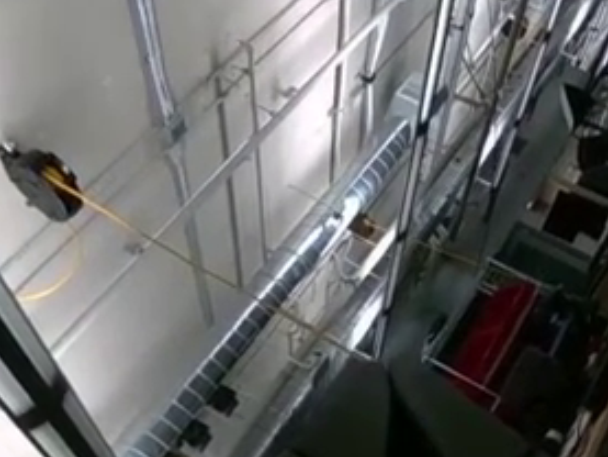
Q: What distance is the point at 451,297 from the camera at? Use meters. Digits only.
A: 5.14
Q: Give the depth of the point at 1,324 relative to the camera. Use meters. Digits only.
A: 1.97
Q: For this image, determine the depth of the point at 391,161. Use meters. Digits only.
A: 5.16
Q: Which of the point at 369,277 and the point at 209,304 is at the greater distance from the camera?
A: point at 369,277
Q: Say which is more distant from the camera: the point at 192,363 or the point at 106,16.
A: point at 192,363
